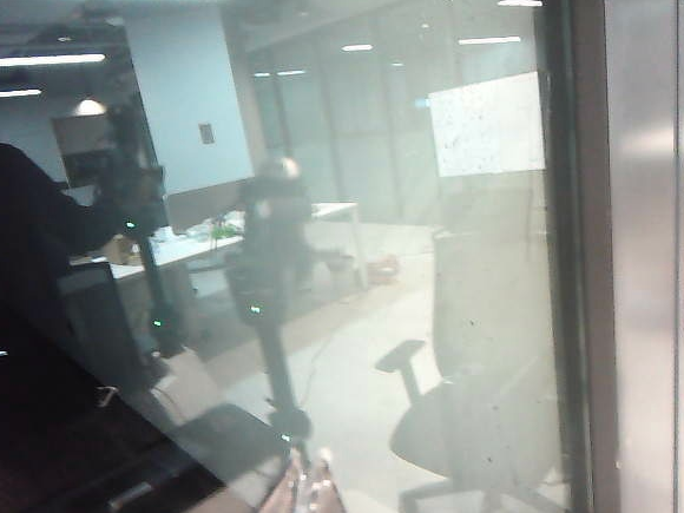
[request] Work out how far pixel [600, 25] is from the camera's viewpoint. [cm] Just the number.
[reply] 61
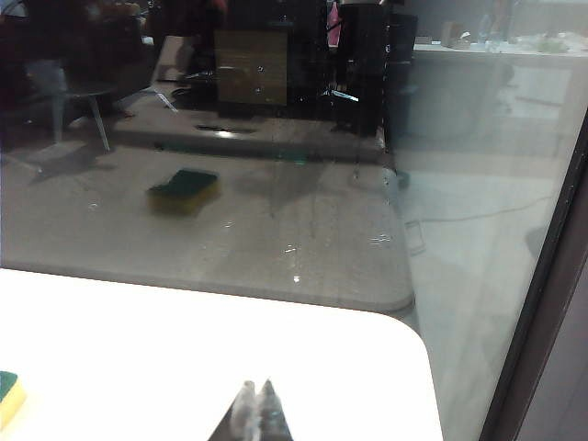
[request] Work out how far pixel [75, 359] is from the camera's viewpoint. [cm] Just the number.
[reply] 35
